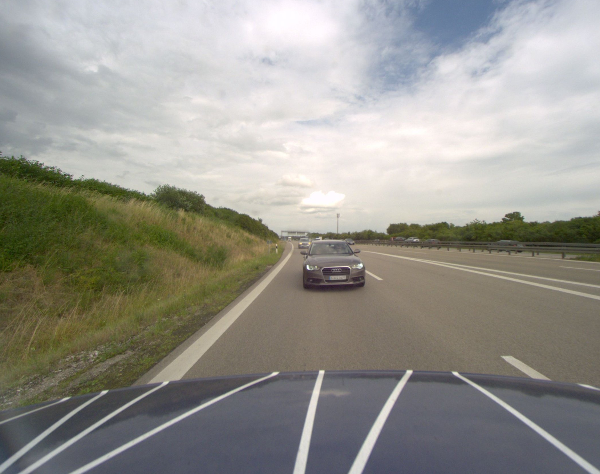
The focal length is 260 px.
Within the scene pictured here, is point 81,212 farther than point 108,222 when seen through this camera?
No

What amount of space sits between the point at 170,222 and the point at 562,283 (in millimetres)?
23186

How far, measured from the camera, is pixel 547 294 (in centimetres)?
639

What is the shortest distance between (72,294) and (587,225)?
156 ft

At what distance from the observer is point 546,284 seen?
765 centimetres

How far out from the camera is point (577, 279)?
27.4 ft

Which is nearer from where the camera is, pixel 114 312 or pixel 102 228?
pixel 114 312

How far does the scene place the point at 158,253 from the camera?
1365cm

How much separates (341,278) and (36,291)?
24.7 feet

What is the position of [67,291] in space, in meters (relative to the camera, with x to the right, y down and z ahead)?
(-6.21, 1.48, 7.59)

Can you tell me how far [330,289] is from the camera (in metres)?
8.29

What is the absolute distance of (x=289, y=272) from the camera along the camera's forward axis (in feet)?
41.5

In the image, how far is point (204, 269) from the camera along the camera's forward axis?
1531 cm

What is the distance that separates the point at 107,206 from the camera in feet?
53.1

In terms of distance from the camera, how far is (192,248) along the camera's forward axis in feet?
57.5

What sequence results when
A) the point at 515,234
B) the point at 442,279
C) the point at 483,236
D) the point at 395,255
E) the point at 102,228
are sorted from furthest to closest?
the point at 483,236
the point at 515,234
the point at 395,255
the point at 102,228
the point at 442,279

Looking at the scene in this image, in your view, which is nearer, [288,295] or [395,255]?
[288,295]

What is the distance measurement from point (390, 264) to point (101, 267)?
13336 mm

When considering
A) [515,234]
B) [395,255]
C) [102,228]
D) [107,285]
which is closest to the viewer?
[107,285]

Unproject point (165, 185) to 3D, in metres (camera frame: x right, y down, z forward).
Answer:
(-22.72, -8.84, 46.97)

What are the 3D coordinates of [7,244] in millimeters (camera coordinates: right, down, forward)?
(-7468, 201, 7415)

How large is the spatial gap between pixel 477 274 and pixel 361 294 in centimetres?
640

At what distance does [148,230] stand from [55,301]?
8782mm
